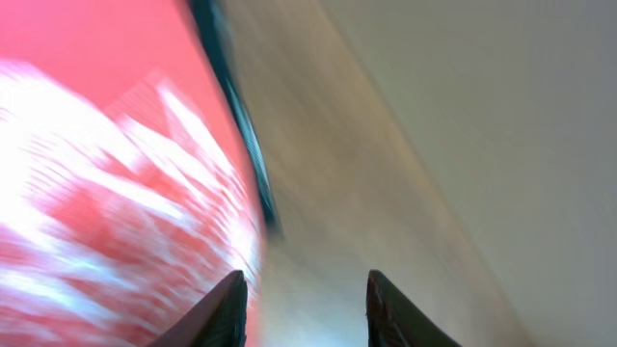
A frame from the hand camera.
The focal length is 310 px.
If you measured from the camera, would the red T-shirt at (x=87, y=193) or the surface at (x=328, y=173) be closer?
The red T-shirt at (x=87, y=193), I think.

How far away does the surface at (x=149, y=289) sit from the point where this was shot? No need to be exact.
Roughly 23 cm from the viewpoint.

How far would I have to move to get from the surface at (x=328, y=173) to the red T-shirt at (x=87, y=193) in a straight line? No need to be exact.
approx 23 cm

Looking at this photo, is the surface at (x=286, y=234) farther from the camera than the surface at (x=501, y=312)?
no

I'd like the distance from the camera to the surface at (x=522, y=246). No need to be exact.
51 cm.

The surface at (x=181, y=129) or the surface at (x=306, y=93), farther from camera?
The surface at (x=306, y=93), it's more distant.

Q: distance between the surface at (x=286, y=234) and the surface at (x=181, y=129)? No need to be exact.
~14 cm

